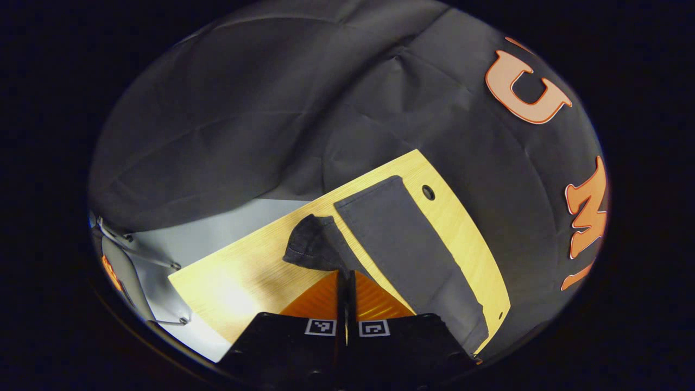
the depth at the spot at (377, 136)?
Options: 716 mm | 1352 mm
-> 716 mm
What's the depth to the table at (244, 271)?
Options: 212 mm | 350 mm
-> 212 mm
Please tell me the depth of the spot at (202, 194) as seen from the camera.
Options: 1342 mm | 626 mm
-> 626 mm
How much distance separates the camera from the spot at (364, 220)?
Options: 182 mm | 353 mm
-> 353 mm
The spot at (463, 176) or the spot at (310, 133): which one is farther away from the camera?
Options: the spot at (463, 176) | the spot at (310, 133)
-> the spot at (310, 133)
Measure the spot at (337, 75) to the table at (244, 271), straight line.
Options: 1023 mm | 648 mm
-> 648 mm
From where this photo was taken, how far away is the spot at (467, 226)?
Options: 260 mm | 518 mm
-> 518 mm
